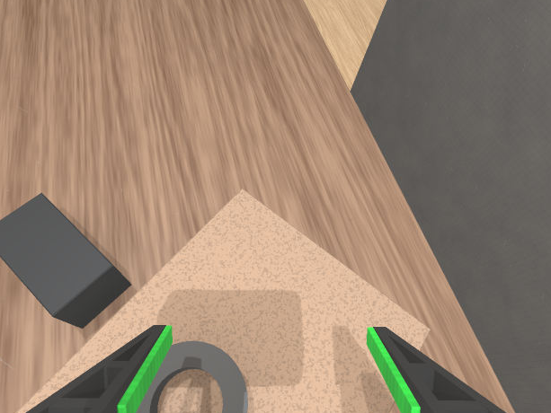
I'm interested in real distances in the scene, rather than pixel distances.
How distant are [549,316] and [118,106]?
68.0cm

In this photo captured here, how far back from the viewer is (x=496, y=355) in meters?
0.663

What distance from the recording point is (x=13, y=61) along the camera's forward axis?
0.355m

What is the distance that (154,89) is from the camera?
0.360 meters

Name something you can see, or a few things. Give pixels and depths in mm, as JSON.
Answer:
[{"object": "box", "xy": [260, 322], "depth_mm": 192}]

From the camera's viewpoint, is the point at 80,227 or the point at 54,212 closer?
the point at 54,212

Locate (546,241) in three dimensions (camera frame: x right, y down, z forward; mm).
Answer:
(411, 54, 523)

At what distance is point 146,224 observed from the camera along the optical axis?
28.8cm

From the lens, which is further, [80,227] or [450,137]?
[450,137]

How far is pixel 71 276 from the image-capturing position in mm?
214

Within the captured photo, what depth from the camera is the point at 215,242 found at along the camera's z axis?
211 millimetres

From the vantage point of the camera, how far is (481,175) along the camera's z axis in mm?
613

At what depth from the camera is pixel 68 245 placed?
0.223 meters

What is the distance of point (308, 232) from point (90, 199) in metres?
0.191

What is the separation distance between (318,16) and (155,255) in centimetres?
188.5

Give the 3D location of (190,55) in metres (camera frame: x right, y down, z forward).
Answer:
(-0.098, -0.174, 0.390)

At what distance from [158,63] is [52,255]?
24.9 centimetres
